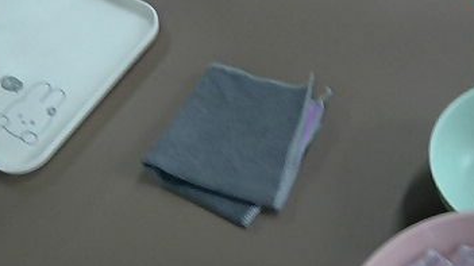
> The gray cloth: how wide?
117 millimetres
